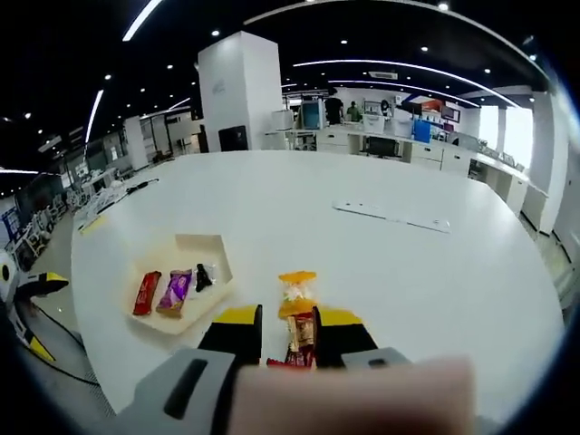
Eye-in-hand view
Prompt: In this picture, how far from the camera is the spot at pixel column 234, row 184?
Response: ~641 millimetres

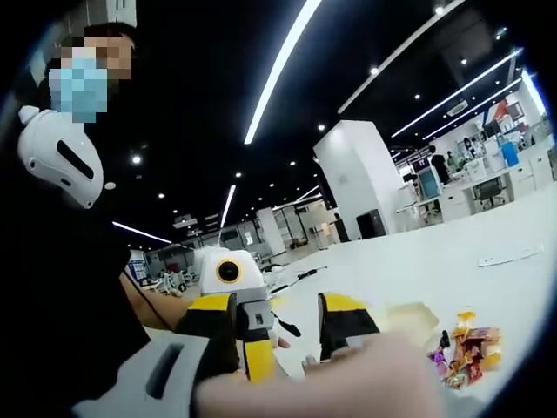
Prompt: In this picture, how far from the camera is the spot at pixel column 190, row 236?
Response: ~5623 millimetres

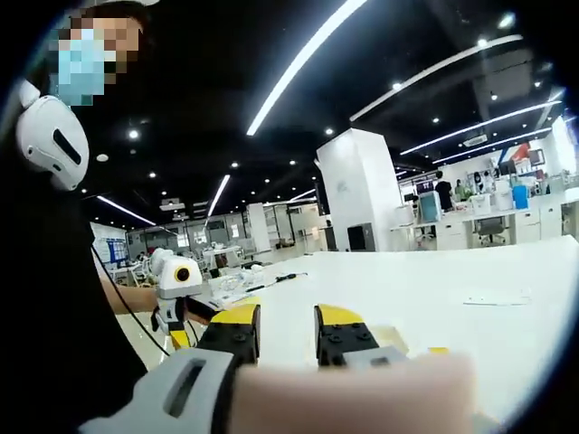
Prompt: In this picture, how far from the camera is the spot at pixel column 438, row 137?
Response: ~3403 millimetres

